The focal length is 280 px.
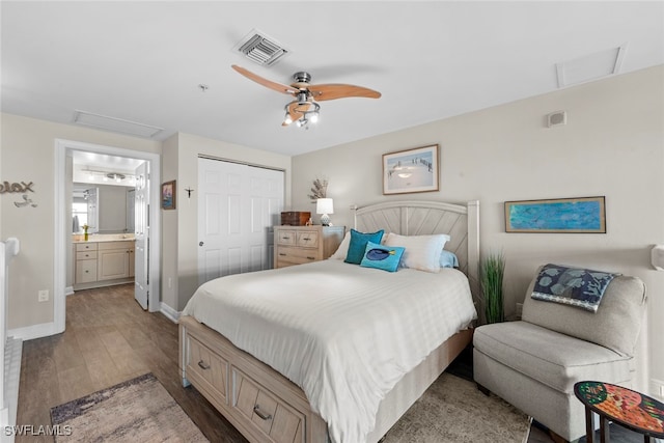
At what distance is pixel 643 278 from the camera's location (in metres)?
2.06

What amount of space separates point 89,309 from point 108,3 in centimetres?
421

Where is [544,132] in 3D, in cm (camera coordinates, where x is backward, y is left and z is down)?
(-250, -192, -81)

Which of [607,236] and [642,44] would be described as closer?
[642,44]

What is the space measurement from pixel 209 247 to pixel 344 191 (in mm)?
2096

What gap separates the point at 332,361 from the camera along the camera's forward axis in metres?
1.22

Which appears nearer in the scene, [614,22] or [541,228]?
[614,22]

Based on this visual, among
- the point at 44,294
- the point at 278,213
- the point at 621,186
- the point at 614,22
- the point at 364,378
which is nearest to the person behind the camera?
the point at 364,378

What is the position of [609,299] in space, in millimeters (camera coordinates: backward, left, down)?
(-1861, -1873, 525)

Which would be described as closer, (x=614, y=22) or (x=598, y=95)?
(x=614, y=22)

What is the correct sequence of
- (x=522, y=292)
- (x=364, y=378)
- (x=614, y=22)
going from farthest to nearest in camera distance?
(x=522, y=292)
(x=614, y=22)
(x=364, y=378)

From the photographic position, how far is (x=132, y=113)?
2910mm

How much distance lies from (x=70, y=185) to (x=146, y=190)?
5.34ft

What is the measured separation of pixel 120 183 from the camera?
6.06m

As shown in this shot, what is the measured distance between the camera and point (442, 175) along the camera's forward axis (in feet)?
10.4

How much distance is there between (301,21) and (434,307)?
2.04m

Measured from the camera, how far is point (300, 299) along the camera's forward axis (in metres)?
1.67

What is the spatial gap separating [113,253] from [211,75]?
16.3 ft

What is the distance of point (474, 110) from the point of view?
290 centimetres

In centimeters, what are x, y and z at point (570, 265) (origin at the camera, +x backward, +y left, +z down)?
(-235, -203, 37)

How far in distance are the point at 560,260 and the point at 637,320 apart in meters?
0.71

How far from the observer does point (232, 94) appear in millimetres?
2500

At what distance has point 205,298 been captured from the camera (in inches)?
78.4
